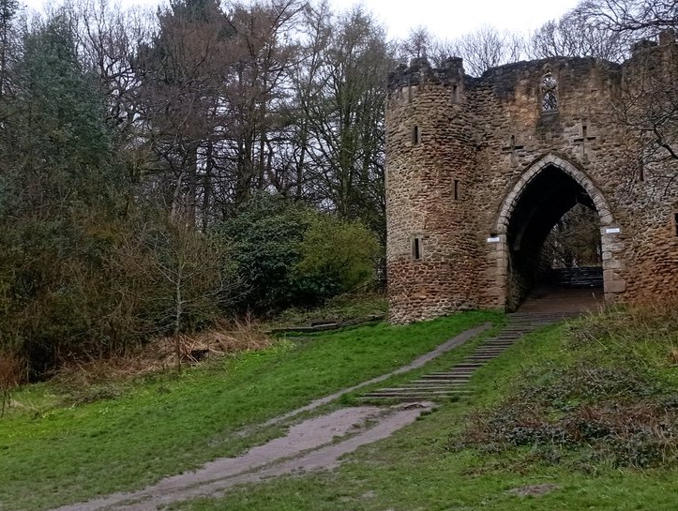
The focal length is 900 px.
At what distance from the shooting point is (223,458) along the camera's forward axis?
1164 centimetres

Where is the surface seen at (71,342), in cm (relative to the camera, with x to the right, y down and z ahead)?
(-649, 211, 2163)

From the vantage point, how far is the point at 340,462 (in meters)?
10.8

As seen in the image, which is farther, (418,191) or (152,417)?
(418,191)

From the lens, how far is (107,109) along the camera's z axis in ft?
92.1

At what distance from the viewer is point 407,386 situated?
1581 cm

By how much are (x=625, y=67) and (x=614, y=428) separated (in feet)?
50.0

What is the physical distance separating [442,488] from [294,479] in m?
1.81

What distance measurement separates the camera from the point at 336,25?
3453 centimetres

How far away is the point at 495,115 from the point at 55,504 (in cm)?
1796

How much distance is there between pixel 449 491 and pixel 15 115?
21.4 metres

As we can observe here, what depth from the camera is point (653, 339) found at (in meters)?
16.1

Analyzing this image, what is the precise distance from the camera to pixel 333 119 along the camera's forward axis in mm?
33863

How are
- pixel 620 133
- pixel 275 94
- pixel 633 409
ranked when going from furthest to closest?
pixel 275 94, pixel 620 133, pixel 633 409

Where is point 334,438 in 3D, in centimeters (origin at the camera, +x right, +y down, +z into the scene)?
(-7, 251, 1230)

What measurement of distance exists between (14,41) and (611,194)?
780 inches

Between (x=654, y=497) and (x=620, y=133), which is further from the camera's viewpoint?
(x=620, y=133)

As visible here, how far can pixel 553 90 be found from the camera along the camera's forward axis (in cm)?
2439

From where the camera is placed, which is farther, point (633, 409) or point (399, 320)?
point (399, 320)

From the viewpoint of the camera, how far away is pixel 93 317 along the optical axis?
71.1ft

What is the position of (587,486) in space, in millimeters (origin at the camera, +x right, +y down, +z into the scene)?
(2354, 2186, 8508)

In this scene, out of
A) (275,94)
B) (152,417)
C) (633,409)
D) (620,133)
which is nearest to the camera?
(633,409)

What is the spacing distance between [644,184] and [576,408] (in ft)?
41.6
